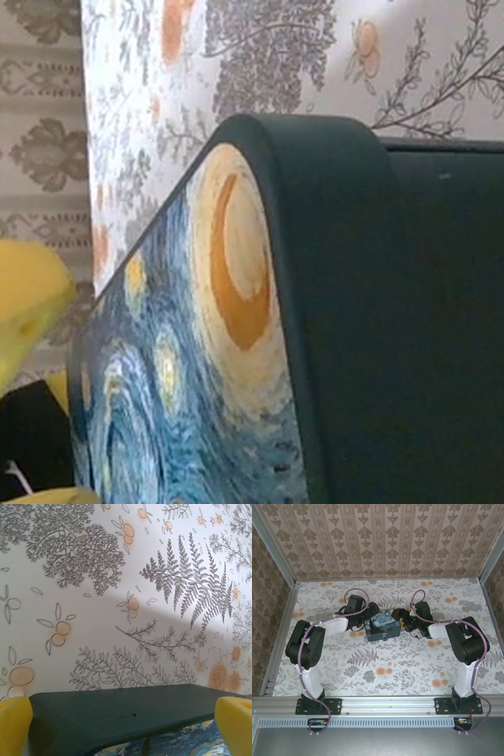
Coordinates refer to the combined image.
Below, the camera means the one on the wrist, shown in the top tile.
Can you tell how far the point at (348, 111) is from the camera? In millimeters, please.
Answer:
From where the picture was taken, the point at (348, 111) is about 218 mm away.
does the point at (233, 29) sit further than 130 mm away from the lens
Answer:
yes
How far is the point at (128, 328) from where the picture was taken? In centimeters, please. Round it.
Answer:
The range from the camera to the point at (128, 328) is 14 cm.
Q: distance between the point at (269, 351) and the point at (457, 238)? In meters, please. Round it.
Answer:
The Euclidean distance from the point at (269, 351) to the point at (457, 238) measures 0.03 m.
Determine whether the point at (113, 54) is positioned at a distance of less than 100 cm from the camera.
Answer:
yes
